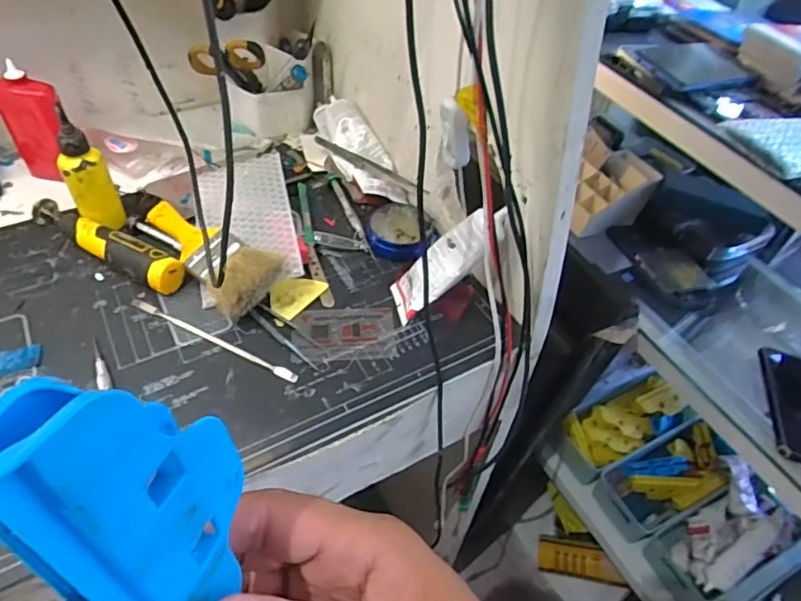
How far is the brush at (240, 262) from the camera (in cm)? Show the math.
Edges: (135, 226), (270, 290)
Physical span across the line of sight ≈ 13.2 cm
Span in pixels = √((270 - 135)² + (290 - 226)²) = 149 px
Focal length ≈ 560 px
Distance from the camera = focal length × physical span / span in pixels = 560 × 13.2 / 149 = 49.6 cm
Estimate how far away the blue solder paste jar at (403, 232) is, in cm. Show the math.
Edges: (366, 232), (437, 232)
Physical span across the line of sight ≈ 6.9 cm
Span in pixels = 437 - 366 = 71 px
Distance from the camera = focal length × physical span / span in pixels = 560 × 6.9 / 71 = 54.4 cm
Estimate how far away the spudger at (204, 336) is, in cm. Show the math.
Edges: (133, 300), (298, 380)
Physical span across the line of sight ≈ 14.8 cm
Span in pixels = √((298 - 133)² + (380 - 300)²) = 183 px
Distance from the camera = focal length × physical span / span in pixels = 560 × 14.8 / 183 = 45.3 cm
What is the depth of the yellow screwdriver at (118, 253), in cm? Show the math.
Edges: (35, 204), (183, 282)
Physical span across the line of sight ≈ 15.0 cm
Span in pixels = √((183 - 35)² + (282 - 204)²) = 167 px
Distance from the camera = focal length × physical span / span in pixels = 560 × 15.0 / 167 = 50.3 cm
